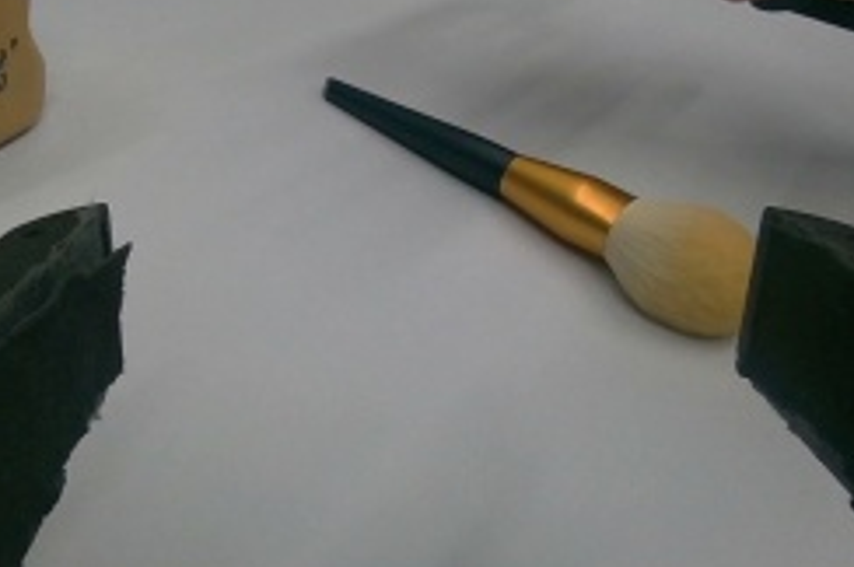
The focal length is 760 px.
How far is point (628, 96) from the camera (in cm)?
38.7
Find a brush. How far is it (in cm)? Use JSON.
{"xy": [677, 246], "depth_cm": 23.5}
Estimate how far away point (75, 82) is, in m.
0.313
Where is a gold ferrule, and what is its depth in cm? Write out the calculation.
Position in the image: (568, 201)
Endpoints: (506, 172), (609, 224)
Apparent size = √((609 - 506)² + (224 - 172)²) = 115 px
Real size ≈ 4.1 cm
Depth = focal length × real size / apparent size = 760 × 4.1 / 115 = 27.1 cm
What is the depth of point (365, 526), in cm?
17.3
